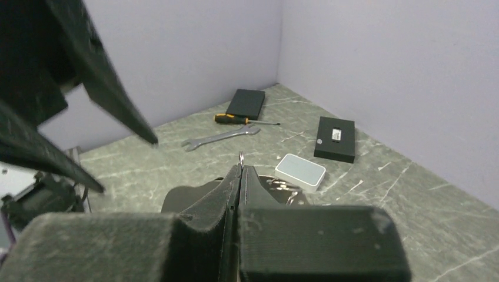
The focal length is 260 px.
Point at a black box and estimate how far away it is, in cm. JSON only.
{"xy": [335, 142], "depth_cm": 67.4}
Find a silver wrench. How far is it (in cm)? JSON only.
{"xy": [250, 130], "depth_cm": 74.9}
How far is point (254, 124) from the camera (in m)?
0.78
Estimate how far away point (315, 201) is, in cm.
55.6
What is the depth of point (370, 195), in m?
0.57
